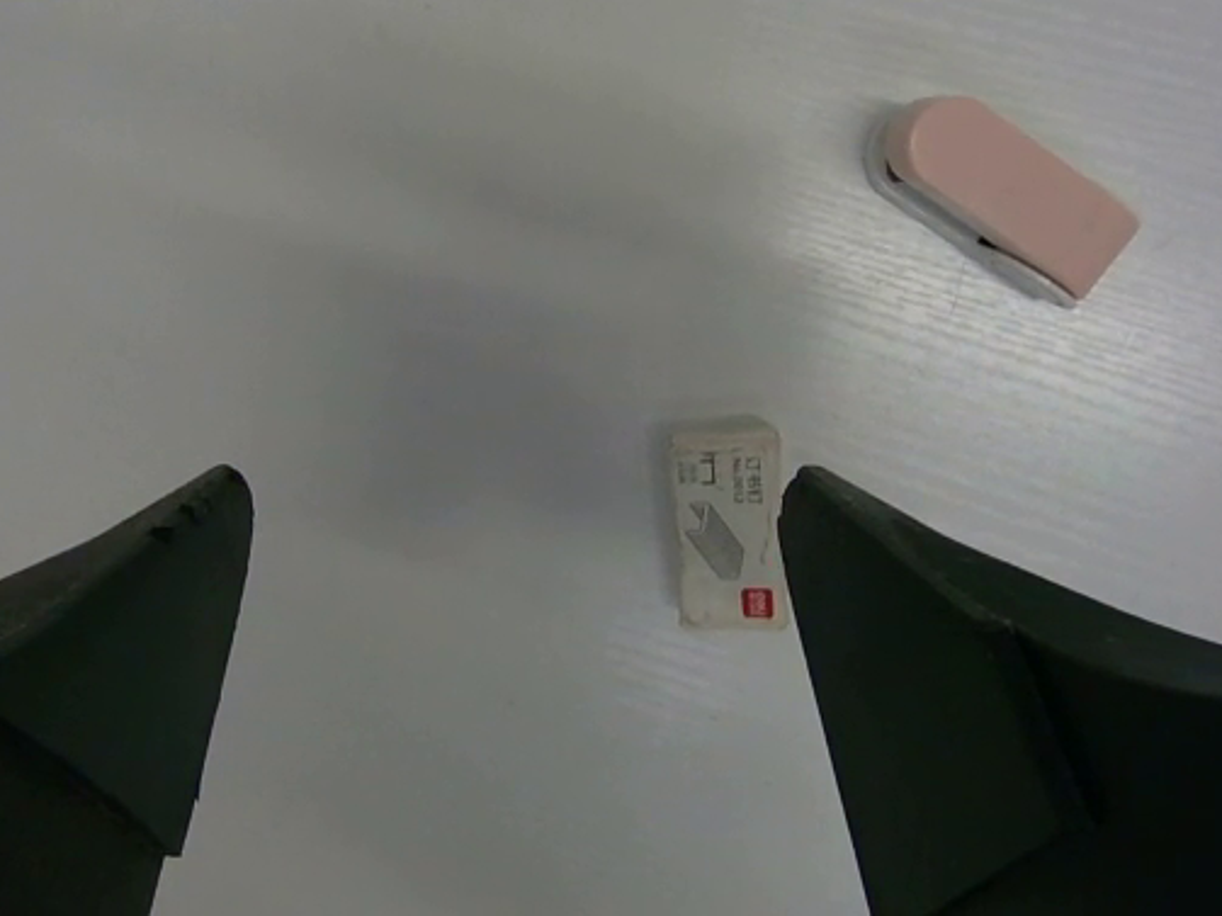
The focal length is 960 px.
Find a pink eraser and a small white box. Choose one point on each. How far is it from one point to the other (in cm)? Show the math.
Pink eraser: at (1009, 200), depth ≈ 22.0 cm
Small white box: at (730, 523), depth ≈ 26.0 cm
Offset in the image plane ≈ 10.0 cm
Depth offset = 26.0 − 22.0 = 4.0 cm
Total distance = √(offset in the image plane² + depth offset²) = √(10.0² + 4.0²) = 10.8 cm
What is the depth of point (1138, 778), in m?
0.062
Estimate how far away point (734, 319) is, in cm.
26.8
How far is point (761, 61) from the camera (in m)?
0.259
